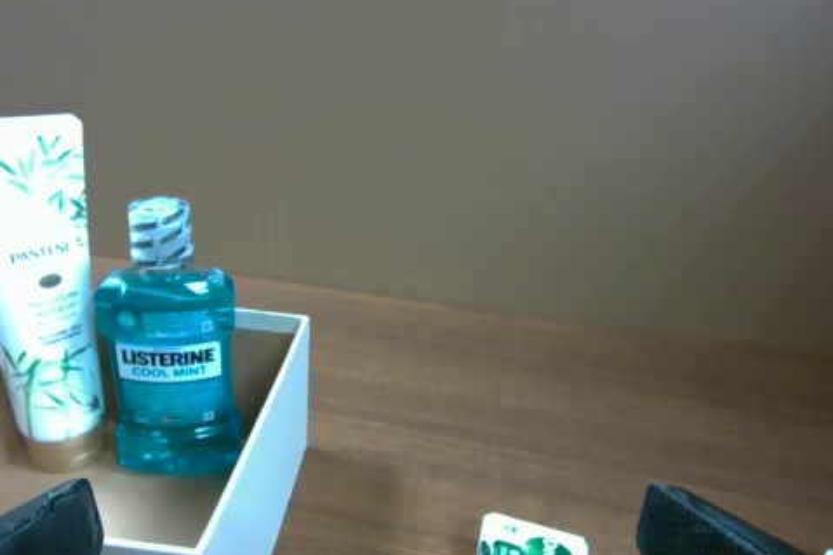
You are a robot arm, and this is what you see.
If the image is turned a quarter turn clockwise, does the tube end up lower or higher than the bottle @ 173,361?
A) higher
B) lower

A

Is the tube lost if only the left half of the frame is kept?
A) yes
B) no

B

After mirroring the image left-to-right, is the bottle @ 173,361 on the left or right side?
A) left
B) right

B

